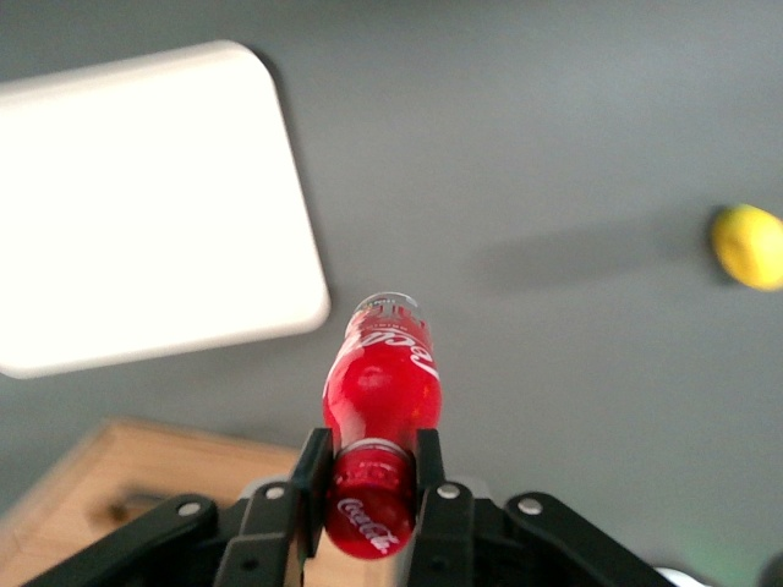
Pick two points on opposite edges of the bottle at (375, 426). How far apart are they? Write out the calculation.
Real size: about 4.5 cm
Edge pixels: (326, 426), (436, 426)
Size in pixels = 436 - 326 = 110 px
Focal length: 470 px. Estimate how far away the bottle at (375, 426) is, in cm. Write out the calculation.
Distance from the camera = focal length * real size / size in pixels = 470 * 4.5 / 110 = 19.2 cm
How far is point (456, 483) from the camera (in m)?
0.111
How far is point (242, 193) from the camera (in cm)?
44.0
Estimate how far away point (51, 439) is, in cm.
55.1
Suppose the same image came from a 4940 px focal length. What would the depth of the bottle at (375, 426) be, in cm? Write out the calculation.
Distance from the camera = focal length * real size / size in pixels = 4940 * 4.5 / 110 = 202.1 cm
